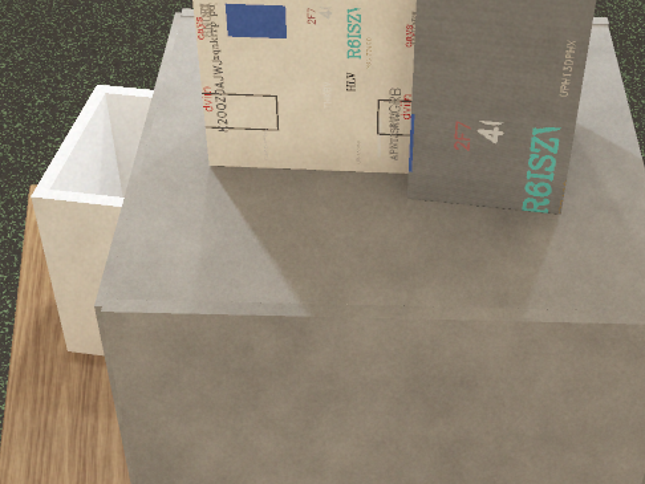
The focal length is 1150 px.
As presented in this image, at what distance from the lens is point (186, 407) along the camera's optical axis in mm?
504

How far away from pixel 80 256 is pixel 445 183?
74.1 centimetres

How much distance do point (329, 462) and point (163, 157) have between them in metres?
0.162

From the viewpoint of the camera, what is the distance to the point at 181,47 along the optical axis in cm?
61.8

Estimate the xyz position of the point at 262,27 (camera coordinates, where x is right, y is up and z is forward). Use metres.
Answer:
(-0.025, 0.090, 0.488)

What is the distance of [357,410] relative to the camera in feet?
1.640

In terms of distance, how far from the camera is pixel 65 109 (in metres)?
2.795

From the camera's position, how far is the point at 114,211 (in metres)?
1.135

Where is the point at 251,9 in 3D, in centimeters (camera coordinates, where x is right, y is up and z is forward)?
(-2.9, 9.6, 48.3)

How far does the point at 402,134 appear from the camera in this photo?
1.701ft

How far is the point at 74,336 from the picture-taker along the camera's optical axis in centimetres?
126.8

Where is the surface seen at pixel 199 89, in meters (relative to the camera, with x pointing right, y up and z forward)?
(-0.062, 0.077, 0.588)

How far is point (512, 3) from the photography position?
447 mm

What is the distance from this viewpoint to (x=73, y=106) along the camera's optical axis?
2803 mm
